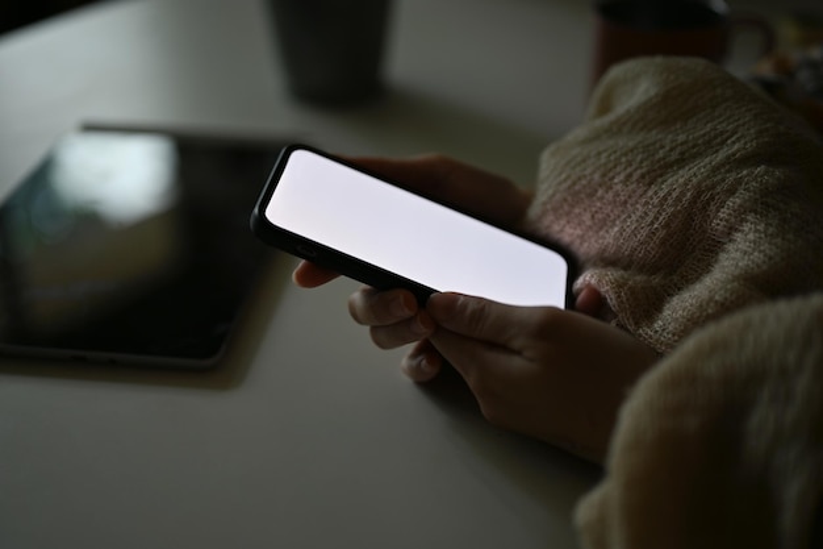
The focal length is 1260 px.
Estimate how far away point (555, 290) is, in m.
0.571
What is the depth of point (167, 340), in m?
0.587
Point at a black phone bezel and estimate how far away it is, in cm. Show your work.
Location: (355, 262)
Edge pixels: (253, 212), (573, 278)
Apparent size = √((573 - 253)² + (278 - 212)²) = 327 px
True size ≈ 13.8 cm
Distance = focal length · true size / apparent size = 1260 · 13.8 / 327 = 53.2 cm
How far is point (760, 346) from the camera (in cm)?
44.2
